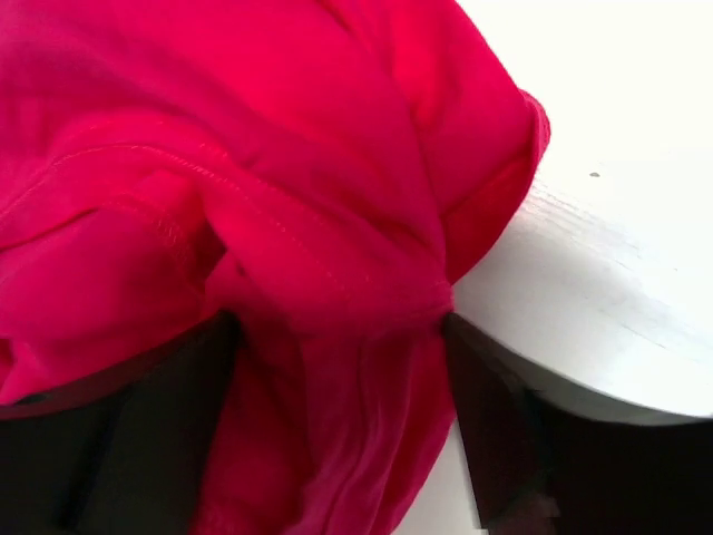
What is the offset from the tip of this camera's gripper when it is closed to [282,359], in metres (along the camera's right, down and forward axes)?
(-0.016, 0.009, -0.017)

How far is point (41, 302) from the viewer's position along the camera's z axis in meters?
0.123

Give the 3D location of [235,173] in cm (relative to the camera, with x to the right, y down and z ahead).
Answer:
(-3.5, -2.9, 12.5)

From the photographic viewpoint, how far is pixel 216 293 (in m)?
0.131

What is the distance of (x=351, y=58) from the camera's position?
126 millimetres

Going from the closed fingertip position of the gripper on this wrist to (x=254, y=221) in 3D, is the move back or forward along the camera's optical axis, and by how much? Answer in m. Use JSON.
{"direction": "back", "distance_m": 0.026}

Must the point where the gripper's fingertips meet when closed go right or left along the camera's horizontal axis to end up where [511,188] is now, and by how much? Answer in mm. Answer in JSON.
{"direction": "right", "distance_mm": 57}

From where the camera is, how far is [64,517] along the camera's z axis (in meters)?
0.067

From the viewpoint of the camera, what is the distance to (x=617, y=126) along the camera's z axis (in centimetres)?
14.6

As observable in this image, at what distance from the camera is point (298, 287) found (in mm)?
124

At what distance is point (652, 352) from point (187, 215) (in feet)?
0.559

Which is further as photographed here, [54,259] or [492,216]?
[492,216]

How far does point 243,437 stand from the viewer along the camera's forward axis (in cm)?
13.0

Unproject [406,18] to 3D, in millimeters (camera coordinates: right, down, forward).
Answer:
(15, -76, 129)

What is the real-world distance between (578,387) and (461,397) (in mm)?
43

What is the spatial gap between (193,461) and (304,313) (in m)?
0.048

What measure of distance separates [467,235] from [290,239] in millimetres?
60

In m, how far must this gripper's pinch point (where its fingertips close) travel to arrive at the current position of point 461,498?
0.108

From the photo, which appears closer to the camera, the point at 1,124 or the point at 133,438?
the point at 133,438

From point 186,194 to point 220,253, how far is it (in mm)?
20

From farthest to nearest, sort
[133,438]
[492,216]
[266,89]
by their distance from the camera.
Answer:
[492,216] → [266,89] → [133,438]

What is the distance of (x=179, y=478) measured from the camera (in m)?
0.103

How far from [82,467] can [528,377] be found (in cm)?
8.2

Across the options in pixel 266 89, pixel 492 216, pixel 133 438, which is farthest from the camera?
pixel 492 216

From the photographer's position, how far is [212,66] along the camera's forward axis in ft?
0.401

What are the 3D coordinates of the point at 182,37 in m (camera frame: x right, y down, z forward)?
(-0.049, -0.067, 0.121)
